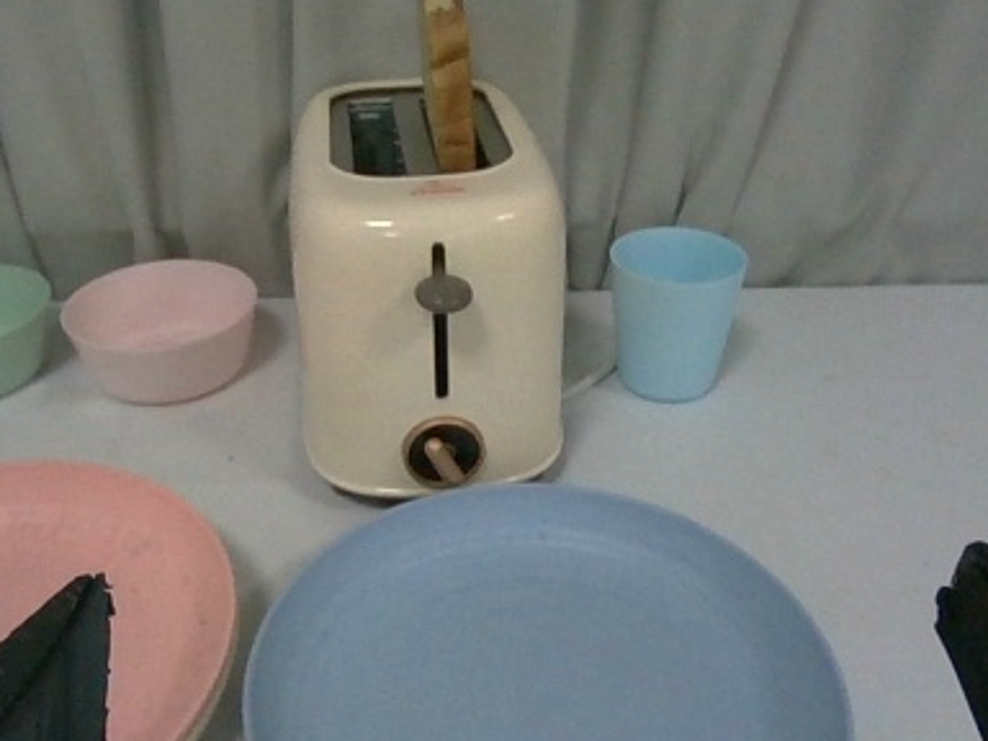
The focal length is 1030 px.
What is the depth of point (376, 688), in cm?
41.6
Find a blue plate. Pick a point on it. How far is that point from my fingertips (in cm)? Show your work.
Where the fingertips would meet: pixel (482, 582), depth ≈ 10.0 cm
Blue plate: pixel (546, 719), depth ≈ 40.1 cm
Ahead = object depth - fingertip depth = 40.1 - 10.0 = 30.1 cm
Right of the fingertips ≈ 4.9 cm
Down from the fingertips ≈ 12.2 cm
Straight-line distance = √(ahead² + right² + down²) = √(30.1² + 4.9² + 12.2²) = 32.8 cm
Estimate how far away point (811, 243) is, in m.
0.70
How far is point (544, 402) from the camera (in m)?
0.51
